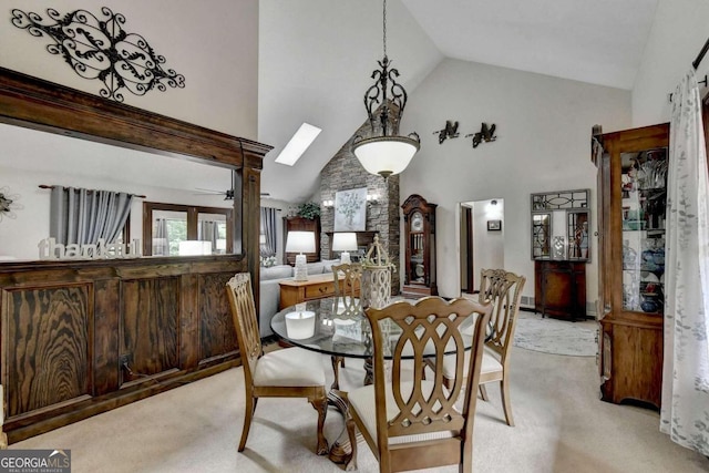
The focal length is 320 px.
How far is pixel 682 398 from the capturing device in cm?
183

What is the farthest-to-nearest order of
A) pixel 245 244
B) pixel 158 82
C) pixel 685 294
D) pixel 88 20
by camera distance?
pixel 245 244 → pixel 158 82 → pixel 88 20 → pixel 685 294

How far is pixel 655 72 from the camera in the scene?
2.86 metres

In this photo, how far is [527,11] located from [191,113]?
11.3ft

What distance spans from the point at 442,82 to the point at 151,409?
268 inches

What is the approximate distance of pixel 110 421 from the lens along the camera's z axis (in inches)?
87.0

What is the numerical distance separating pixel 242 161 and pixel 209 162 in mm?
309

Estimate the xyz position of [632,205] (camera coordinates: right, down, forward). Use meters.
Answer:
(2.08, -0.23, 2.41)

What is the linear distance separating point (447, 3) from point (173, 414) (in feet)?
16.7

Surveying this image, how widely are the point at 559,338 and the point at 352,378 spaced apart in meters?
2.80

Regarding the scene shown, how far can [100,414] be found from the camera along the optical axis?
2293 mm

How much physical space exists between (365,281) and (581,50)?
3738mm

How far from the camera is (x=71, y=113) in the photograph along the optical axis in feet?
6.98

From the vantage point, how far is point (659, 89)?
8.95 ft

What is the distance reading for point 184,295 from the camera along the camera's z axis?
2779 mm

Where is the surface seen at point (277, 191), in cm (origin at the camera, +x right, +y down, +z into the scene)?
(-187, -110, 784)

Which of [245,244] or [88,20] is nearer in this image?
[88,20]

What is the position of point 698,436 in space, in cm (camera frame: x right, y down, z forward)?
(186, 109, 175)

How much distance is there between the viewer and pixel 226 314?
309cm

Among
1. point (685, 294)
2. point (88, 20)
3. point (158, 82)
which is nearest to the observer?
point (685, 294)

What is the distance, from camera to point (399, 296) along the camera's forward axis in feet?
22.5

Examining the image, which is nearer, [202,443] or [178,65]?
[202,443]
